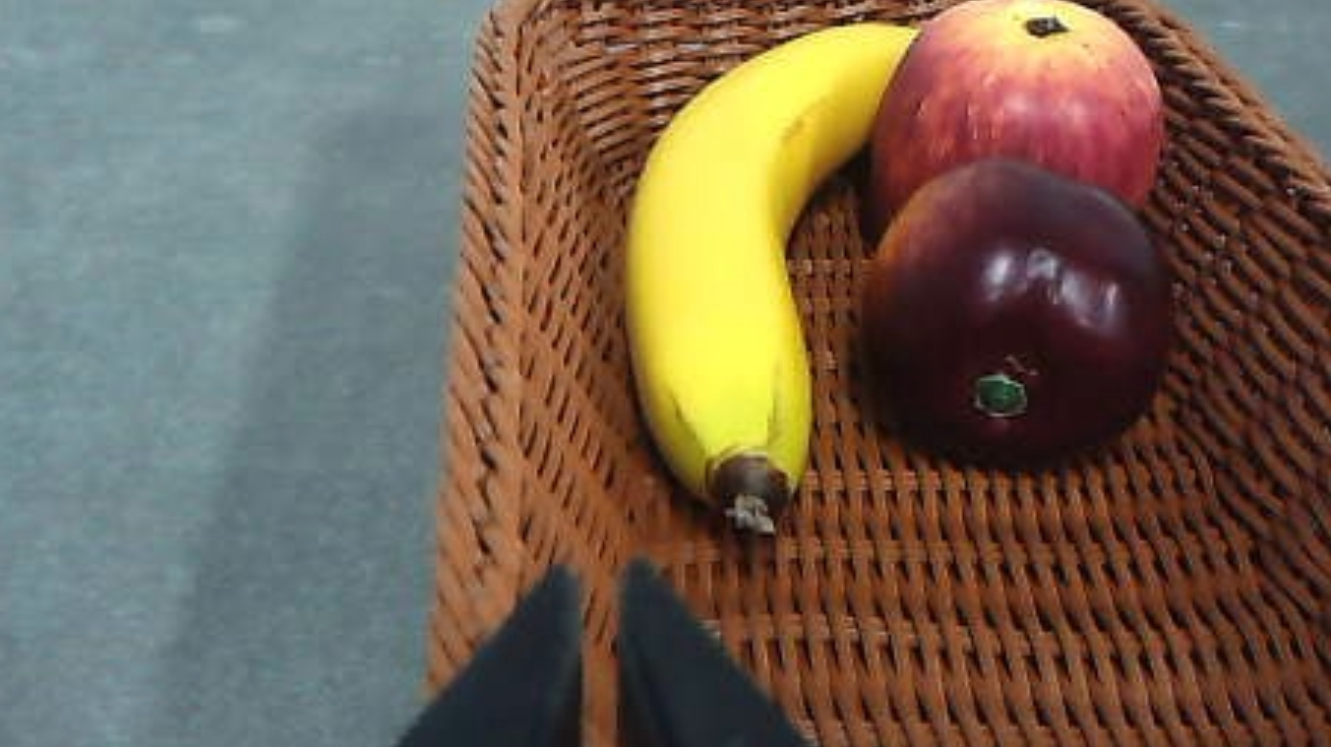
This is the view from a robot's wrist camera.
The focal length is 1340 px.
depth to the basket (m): 0.25
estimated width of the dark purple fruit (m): 0.06
